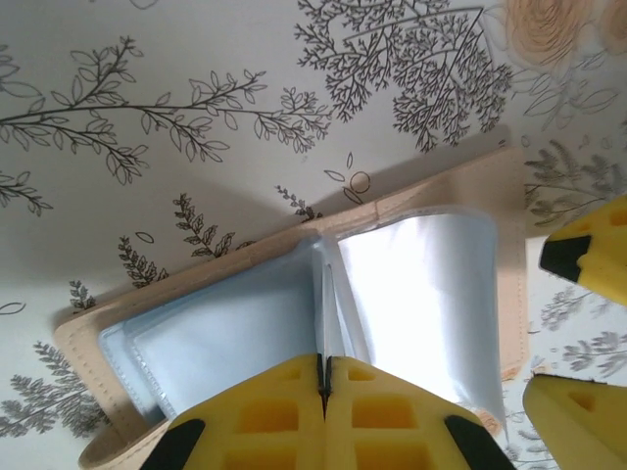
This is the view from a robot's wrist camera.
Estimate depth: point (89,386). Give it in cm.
11.6 cm
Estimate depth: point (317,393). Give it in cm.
7.1 cm
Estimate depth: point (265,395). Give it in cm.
7.0 cm
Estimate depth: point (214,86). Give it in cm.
10.1 cm
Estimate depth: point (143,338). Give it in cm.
11.4 cm
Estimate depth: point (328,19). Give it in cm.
10.6 cm
